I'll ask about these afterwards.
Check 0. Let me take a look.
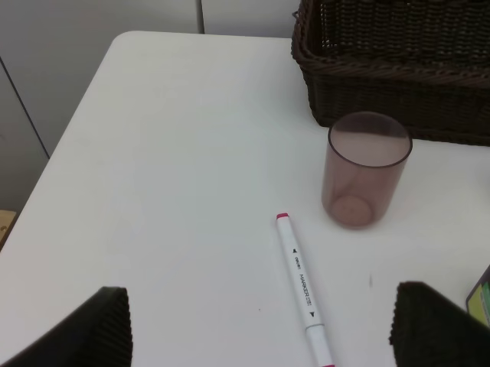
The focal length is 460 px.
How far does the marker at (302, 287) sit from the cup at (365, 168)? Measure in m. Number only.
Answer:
0.10
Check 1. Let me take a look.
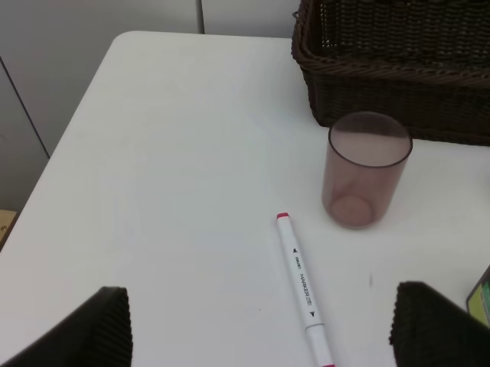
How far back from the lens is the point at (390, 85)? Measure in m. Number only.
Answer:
0.42
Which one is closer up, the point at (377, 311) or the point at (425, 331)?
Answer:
point at (425, 331)
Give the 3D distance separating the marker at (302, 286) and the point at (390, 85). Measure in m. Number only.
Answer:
0.20
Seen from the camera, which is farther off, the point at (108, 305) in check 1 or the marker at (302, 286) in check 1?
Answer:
marker at (302, 286) in check 1
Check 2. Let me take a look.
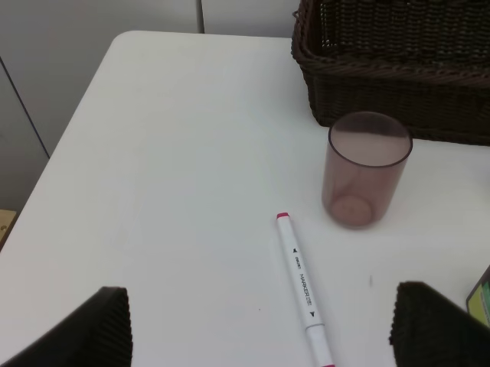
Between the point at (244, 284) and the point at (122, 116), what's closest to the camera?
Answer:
point at (244, 284)
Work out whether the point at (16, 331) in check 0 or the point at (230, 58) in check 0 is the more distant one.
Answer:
point at (230, 58) in check 0
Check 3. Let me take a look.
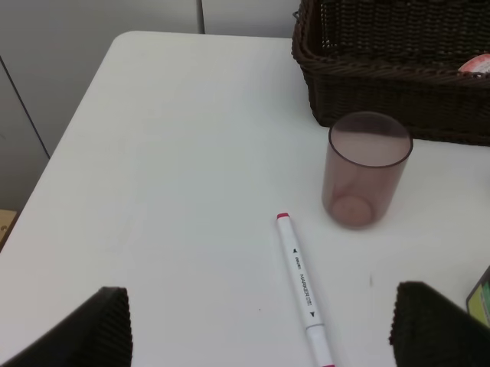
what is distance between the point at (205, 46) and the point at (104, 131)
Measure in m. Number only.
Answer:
0.18
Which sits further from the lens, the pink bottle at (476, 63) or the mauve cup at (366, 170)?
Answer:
pink bottle
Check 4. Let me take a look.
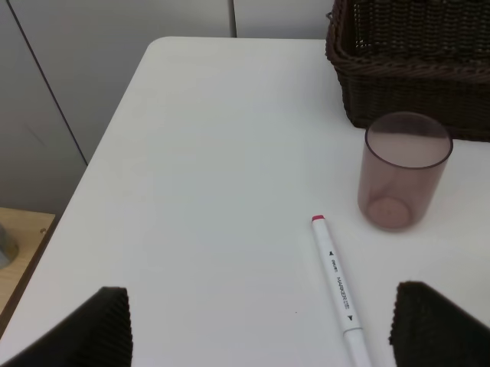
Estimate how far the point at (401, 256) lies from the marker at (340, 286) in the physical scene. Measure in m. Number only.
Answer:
0.07
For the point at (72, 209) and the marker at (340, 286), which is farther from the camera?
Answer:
point at (72, 209)
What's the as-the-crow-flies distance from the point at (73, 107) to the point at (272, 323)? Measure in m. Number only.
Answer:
0.69
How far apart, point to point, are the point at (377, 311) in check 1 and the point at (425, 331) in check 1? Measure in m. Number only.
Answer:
0.28
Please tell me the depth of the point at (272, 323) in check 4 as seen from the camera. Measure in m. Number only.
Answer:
0.39
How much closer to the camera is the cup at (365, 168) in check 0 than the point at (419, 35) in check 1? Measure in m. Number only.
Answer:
0.22
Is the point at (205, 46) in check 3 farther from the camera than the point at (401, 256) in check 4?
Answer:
yes
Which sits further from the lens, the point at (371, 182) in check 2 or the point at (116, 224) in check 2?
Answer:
point at (116, 224) in check 2
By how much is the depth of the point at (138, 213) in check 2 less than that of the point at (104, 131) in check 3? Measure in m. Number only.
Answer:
0.07
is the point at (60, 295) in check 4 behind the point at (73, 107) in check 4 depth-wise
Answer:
no
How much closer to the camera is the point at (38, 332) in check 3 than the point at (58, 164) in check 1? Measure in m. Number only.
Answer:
0.11
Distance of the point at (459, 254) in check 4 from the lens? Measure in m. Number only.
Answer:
0.42
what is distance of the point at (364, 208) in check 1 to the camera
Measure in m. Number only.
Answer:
0.38
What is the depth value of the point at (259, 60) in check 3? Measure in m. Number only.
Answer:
0.57
